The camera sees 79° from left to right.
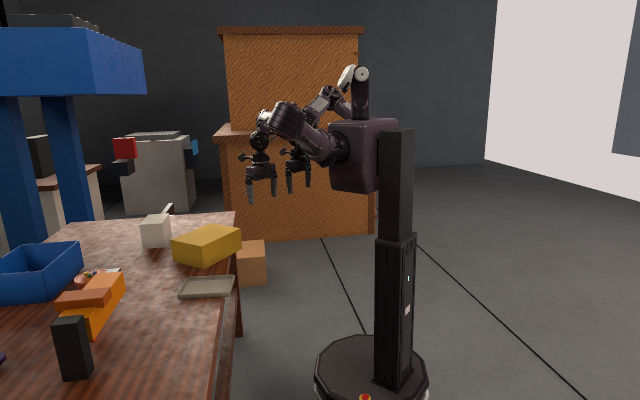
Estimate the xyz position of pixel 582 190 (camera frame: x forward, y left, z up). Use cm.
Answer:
(574.0, -385.7, 14.0)

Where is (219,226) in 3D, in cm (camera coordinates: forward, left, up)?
(178.7, 46.0, -12.1)

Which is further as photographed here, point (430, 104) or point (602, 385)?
point (430, 104)

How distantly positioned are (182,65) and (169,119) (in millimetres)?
950

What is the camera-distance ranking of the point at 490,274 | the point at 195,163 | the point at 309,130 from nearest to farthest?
the point at 309,130
the point at 490,274
the point at 195,163

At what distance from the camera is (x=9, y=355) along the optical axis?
107.8 centimetres

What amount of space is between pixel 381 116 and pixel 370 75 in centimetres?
78.4

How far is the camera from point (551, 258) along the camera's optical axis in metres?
3.488

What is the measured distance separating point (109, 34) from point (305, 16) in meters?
3.250

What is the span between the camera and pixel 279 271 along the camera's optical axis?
3.378 meters

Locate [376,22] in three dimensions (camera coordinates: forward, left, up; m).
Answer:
(7.009, -1.014, 3.185)

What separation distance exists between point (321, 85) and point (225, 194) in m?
1.497

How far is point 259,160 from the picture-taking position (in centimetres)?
137.7

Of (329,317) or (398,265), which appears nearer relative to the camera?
(398,265)

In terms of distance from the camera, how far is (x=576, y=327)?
2479 mm

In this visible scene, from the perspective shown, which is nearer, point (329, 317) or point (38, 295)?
point (38, 295)

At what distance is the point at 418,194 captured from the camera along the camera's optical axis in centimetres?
576.6

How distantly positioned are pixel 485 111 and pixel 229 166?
19.530ft

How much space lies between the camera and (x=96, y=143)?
676.9 centimetres

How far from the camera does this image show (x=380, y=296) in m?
1.573

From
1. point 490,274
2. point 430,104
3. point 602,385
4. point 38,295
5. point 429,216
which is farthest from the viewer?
point 430,104

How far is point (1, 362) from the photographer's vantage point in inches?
39.87

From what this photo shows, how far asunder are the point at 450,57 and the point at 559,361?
253.23 inches
